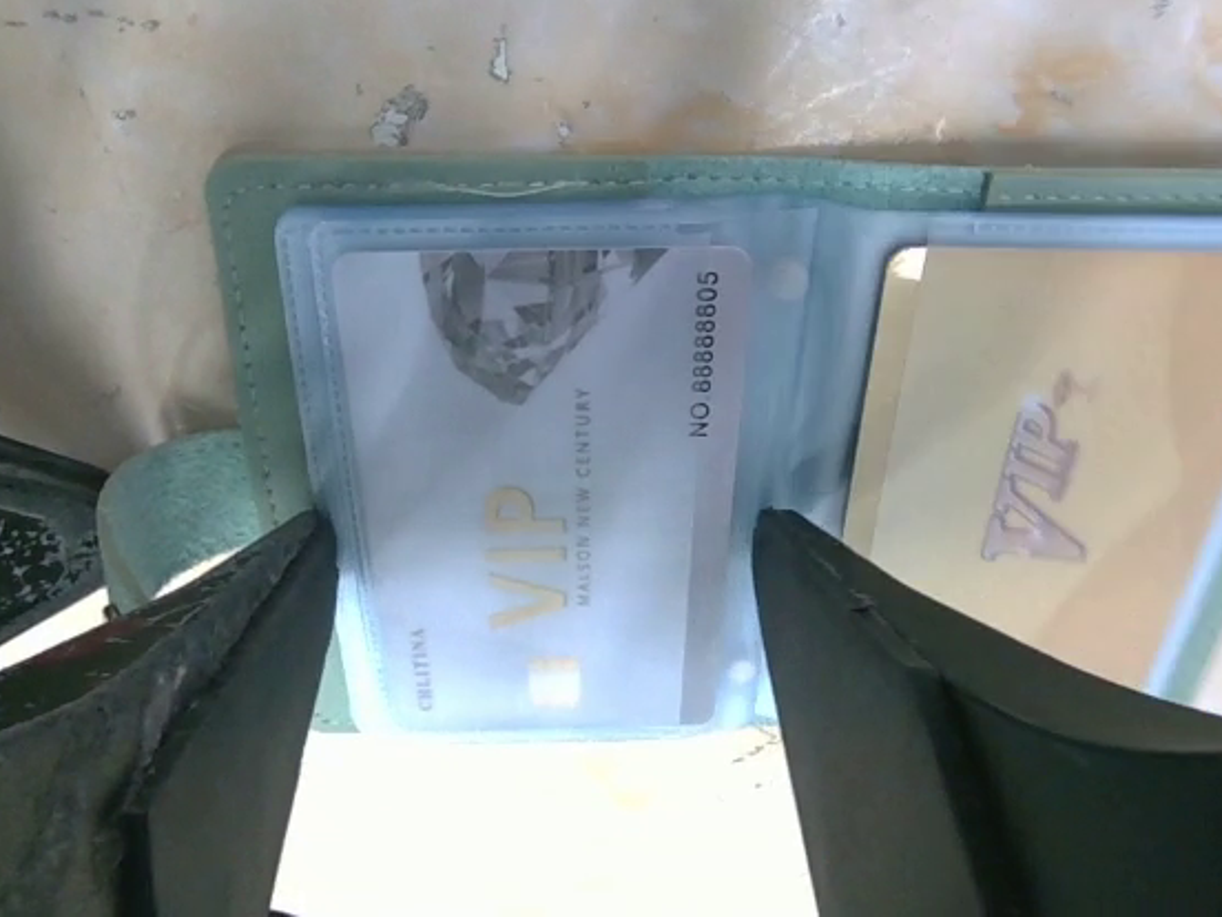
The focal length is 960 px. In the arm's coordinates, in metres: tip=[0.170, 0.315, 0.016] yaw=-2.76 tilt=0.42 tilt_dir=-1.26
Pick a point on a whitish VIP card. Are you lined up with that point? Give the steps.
Whitish VIP card: pixel (536, 362)
Where the gripper would land: (548, 523)
Offset right in the picture ≈ -0.002 m
Offset up in the picture ≈ 0.030 m
Picture right, in the arm's axes = (cos(yaw), sin(yaw)) = (cos(-2.76), sin(-2.76)) = (-0.928, -0.372)
Picture up, in the arm's axes = (-sin(yaw), cos(yaw)) = (0.372, -0.928)
Move = offset right × picture right + offset up × picture up = -0.002 × (-0.928, -0.372) + 0.030 × (0.372, -0.928) = (0.013, -0.027) m
Target = tip + move = (0.170, 0.315) + (0.013, -0.027) = (0.183, 0.288) m
Distance to move = √(0.013² + (-0.027)²) = 0.030 m
Lined up (within 0.02 m)? 0.030 ≥ 0.02, so no
